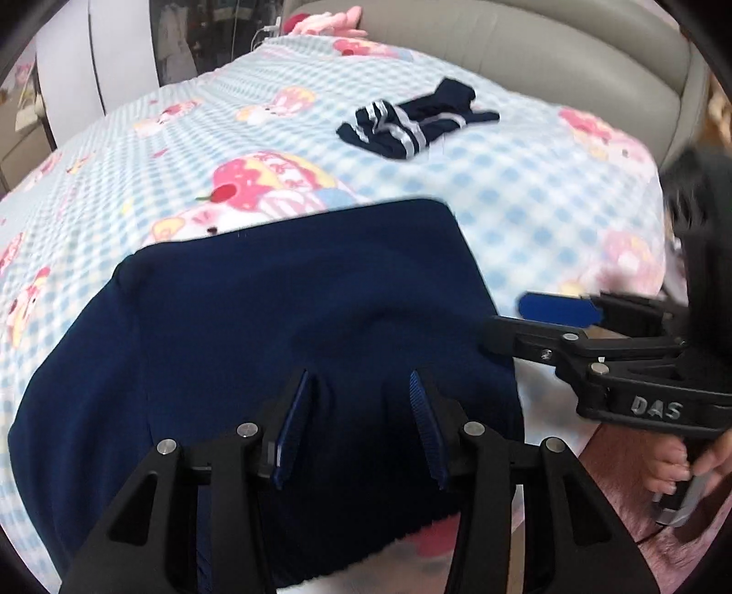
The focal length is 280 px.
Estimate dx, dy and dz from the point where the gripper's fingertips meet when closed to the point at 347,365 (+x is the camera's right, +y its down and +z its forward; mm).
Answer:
(-6, -3, 12)

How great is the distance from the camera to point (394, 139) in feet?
0.83

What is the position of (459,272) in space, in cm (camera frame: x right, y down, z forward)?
(6.9, -2.2, 18.4)

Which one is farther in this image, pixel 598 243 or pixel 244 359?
pixel 598 243

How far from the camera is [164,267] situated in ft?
0.57

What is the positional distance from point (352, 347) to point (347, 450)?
54mm

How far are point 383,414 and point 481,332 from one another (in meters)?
0.08

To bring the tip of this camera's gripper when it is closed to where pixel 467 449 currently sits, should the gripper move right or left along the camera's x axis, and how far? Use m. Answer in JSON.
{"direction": "right", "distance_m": 0.032}

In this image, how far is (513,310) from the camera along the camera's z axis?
0.581 feet

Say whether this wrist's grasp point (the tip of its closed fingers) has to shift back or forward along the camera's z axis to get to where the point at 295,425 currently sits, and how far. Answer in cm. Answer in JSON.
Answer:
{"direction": "back", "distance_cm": 4.2}

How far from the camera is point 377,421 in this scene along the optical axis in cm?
12.6

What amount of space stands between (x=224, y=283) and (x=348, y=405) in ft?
0.36

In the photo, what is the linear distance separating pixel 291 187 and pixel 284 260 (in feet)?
0.35

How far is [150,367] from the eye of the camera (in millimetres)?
137

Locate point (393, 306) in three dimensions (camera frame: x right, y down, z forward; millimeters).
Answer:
(19, 2, 161)

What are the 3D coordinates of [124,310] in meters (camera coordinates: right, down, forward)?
(-0.171, 0.005, 0.154)

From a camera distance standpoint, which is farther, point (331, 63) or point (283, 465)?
point (331, 63)

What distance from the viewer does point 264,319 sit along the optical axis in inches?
6.18

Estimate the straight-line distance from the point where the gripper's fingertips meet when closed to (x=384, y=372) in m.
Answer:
0.02

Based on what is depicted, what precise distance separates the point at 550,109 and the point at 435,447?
20.65 inches

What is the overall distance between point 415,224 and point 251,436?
18.0 centimetres

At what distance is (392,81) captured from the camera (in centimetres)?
39.7

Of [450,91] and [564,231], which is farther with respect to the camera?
[450,91]

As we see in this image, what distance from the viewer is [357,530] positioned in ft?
0.33

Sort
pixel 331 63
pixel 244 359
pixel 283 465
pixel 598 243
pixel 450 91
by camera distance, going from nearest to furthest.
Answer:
pixel 283 465
pixel 244 359
pixel 598 243
pixel 450 91
pixel 331 63

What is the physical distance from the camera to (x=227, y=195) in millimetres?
248

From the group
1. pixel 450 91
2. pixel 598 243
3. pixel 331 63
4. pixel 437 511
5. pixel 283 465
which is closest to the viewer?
pixel 283 465
